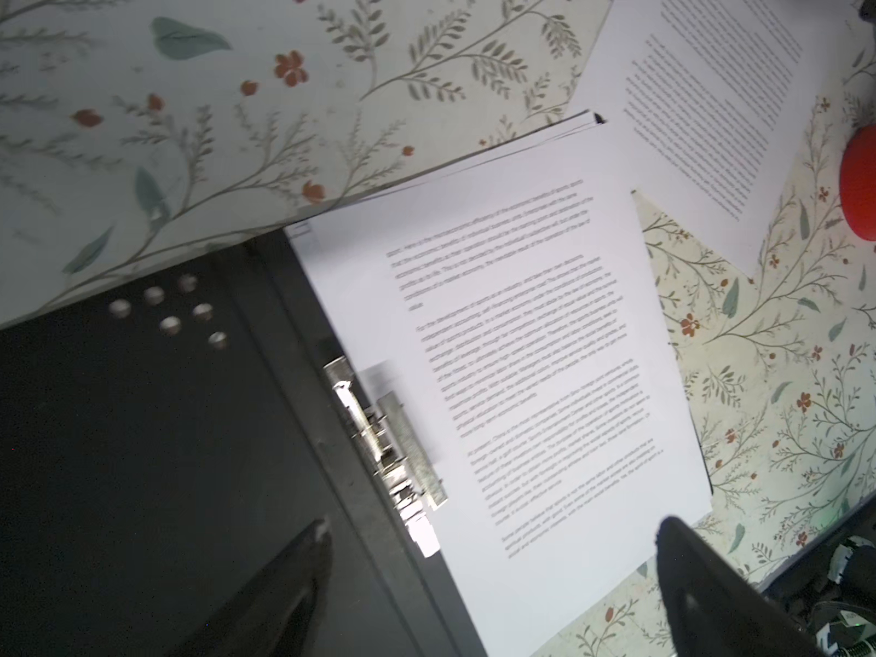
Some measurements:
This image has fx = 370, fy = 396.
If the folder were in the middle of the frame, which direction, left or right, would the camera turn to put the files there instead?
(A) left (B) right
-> B
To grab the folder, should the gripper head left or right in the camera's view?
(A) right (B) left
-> B
